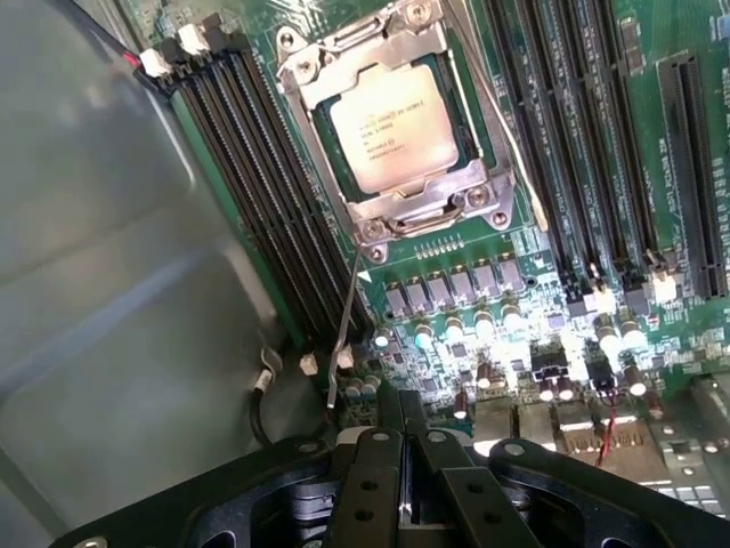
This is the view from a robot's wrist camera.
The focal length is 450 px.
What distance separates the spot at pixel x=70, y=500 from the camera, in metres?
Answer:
~0.128 metres
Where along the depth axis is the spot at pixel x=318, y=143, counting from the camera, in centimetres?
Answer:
~18.4 centimetres
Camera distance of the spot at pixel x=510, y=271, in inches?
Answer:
~7.4 inches
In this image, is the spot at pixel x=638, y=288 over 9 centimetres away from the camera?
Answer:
Yes
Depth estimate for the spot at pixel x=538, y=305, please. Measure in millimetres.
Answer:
~199 millimetres
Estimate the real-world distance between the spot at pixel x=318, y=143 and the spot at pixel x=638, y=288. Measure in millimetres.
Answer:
~136 millimetres
